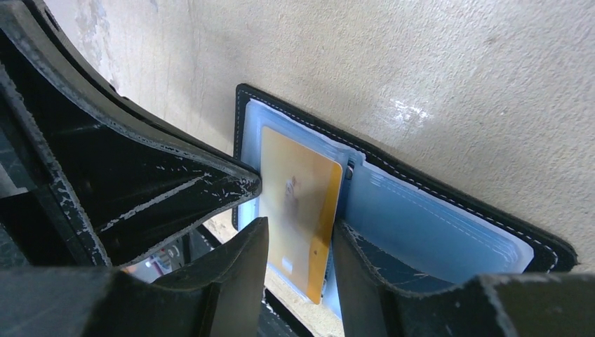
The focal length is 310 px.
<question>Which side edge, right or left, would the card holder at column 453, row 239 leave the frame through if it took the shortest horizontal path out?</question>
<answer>Right</answer>
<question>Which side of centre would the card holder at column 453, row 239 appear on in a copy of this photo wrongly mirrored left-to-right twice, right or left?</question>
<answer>Right</answer>
